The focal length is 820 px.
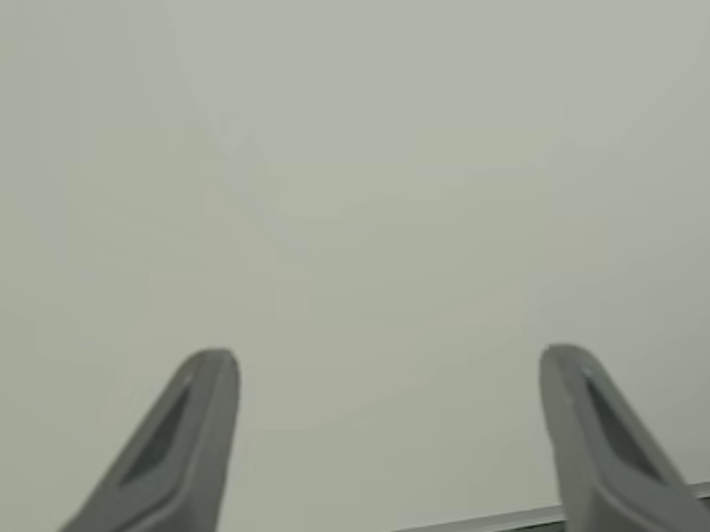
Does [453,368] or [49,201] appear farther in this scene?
[453,368]

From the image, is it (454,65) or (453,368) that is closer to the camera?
(454,65)

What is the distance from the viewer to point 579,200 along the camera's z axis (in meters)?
0.712

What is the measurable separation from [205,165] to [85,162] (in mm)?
88

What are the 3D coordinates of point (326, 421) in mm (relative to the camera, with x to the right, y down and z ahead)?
(-24, 143, 749)

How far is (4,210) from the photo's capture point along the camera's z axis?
0.640 metres

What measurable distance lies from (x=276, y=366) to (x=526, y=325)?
23.1 cm

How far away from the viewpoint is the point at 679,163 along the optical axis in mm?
716

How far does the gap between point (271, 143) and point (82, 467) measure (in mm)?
331

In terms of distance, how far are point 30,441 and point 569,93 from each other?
1.780ft

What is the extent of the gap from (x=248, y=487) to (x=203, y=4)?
0.422 m

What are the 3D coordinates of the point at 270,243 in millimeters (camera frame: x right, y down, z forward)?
(-68, -19, 682)

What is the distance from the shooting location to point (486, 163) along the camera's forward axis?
68.8cm

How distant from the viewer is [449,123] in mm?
671

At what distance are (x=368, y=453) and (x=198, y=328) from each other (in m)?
0.203

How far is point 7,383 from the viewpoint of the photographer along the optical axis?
0.687 meters

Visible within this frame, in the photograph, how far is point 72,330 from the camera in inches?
26.80

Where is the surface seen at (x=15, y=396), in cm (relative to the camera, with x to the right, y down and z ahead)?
(-28.0, 10.9, 69.2)

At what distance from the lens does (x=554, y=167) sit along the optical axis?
2.292ft

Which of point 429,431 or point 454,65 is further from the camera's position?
point 429,431

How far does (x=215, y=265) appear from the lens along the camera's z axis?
0.681 meters
